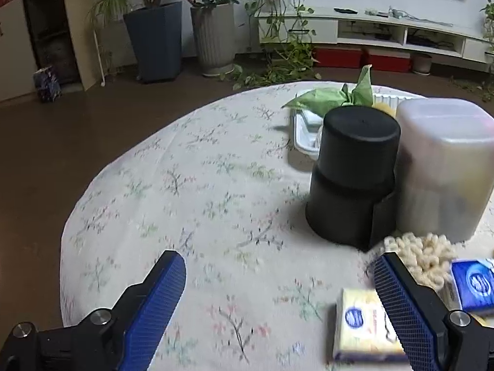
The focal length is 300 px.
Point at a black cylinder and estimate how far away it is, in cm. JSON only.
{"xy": [353, 178], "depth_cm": 24.4}
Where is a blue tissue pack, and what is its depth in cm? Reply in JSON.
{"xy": [485, 285], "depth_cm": 20.3}
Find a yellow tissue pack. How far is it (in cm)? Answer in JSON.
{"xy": [361, 329], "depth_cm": 18.9}
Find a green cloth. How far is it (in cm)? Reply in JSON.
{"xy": [329, 96], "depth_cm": 41.1}
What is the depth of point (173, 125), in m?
0.475
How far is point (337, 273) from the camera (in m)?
0.258
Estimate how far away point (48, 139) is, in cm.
141.1
